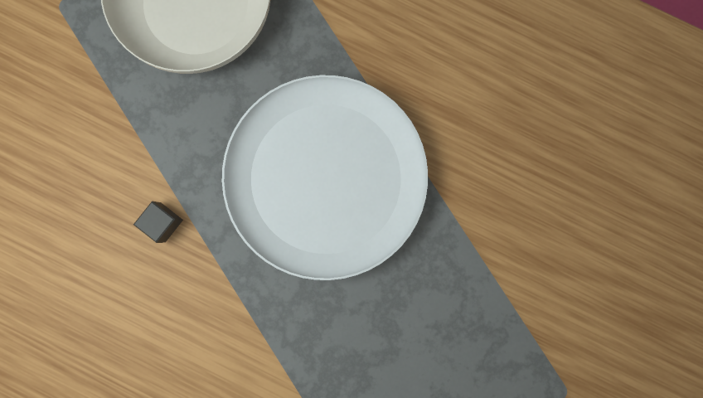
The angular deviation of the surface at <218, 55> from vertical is 60 degrees.
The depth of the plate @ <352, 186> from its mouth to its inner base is 21 mm.
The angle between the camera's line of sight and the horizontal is 86 degrees.
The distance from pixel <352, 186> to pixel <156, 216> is 189 mm.
